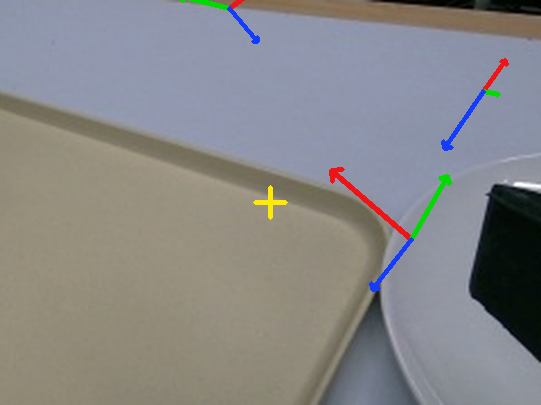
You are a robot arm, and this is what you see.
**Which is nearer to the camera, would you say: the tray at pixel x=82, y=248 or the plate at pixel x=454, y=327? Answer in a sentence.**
It's the plate.

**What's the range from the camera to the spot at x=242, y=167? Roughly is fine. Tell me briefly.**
28 centimetres, roughly.

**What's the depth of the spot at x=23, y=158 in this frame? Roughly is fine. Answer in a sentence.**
The depth is 32 centimetres.

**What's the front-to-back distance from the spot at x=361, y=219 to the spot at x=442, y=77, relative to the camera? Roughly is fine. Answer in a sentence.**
The spot at x=442, y=77 is farther by 12 centimetres.

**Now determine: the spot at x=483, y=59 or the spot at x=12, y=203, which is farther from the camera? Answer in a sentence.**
The spot at x=483, y=59 is further.

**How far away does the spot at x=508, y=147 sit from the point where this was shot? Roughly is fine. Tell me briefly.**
Depth: 31 centimetres.

